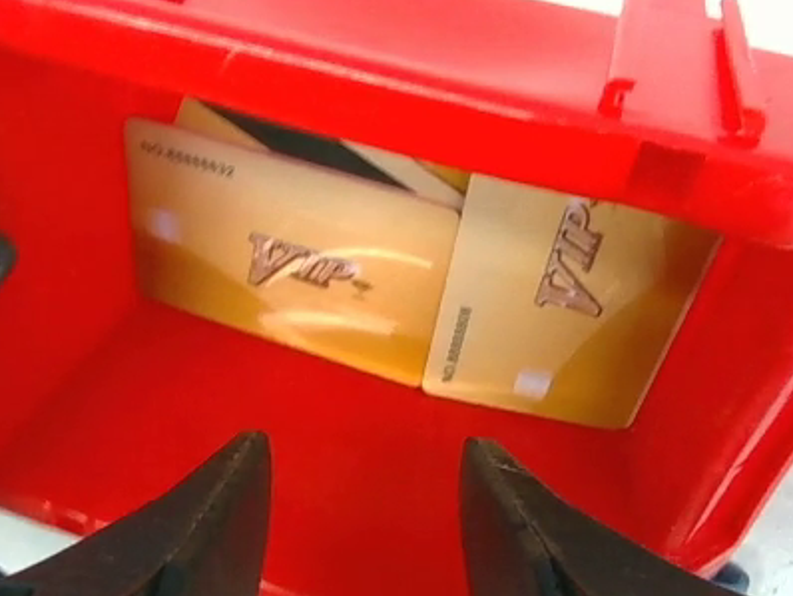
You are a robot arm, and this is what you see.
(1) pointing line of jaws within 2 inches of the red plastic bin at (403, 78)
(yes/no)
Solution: no
